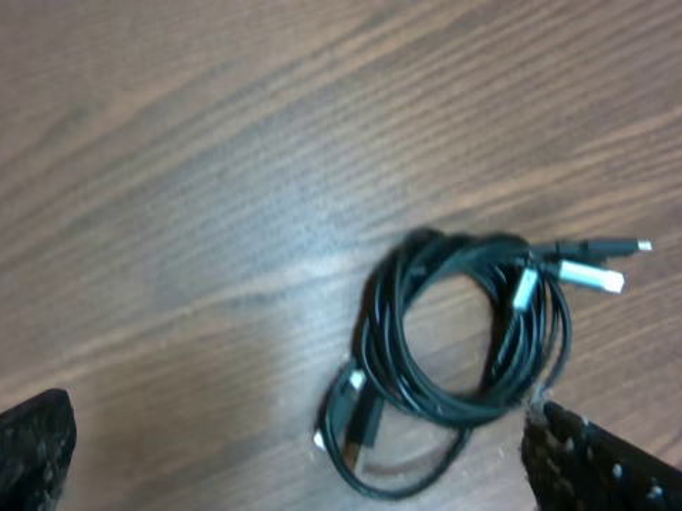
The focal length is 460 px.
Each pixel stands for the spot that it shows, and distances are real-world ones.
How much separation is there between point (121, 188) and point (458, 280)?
18.6 cm

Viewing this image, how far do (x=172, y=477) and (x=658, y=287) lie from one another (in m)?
0.284

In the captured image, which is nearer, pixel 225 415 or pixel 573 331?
pixel 225 415

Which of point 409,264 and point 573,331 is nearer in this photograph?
point 409,264

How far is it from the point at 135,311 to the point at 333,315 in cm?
10.0

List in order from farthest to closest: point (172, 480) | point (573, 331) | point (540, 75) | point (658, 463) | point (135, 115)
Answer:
1. point (540, 75)
2. point (573, 331)
3. point (135, 115)
4. point (172, 480)
5. point (658, 463)

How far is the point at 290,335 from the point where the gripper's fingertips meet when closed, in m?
0.142

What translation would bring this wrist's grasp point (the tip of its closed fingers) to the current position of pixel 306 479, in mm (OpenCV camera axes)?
(-9, 76, 131)

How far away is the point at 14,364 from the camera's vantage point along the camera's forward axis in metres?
0.209

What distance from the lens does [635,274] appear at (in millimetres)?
277

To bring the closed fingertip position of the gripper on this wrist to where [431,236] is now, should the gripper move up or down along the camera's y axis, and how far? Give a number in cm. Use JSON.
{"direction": "up", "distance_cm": 4.4}

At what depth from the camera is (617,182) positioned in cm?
28.4

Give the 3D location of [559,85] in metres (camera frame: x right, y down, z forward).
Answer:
(0.131, -0.103, 0.289)

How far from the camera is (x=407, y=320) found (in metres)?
0.248

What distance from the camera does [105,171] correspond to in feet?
0.760

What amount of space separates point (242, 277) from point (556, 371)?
174 millimetres

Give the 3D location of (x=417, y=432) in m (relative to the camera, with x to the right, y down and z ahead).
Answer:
(0.038, 0.090, 0.239)

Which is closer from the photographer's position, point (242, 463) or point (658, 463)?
point (658, 463)

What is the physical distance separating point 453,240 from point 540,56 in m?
0.143

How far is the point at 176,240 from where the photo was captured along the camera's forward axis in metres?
0.233

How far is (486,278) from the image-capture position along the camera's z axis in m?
0.252

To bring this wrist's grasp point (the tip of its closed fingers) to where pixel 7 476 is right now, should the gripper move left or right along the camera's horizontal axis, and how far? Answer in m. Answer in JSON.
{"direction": "left", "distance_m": 0.046}

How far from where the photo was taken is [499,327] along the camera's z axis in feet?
0.839

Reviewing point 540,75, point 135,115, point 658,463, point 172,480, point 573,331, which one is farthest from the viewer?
point 540,75

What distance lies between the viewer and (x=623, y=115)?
0.961 ft

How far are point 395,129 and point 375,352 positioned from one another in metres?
0.126

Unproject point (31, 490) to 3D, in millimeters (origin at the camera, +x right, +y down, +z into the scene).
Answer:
(-56, 42, 78)
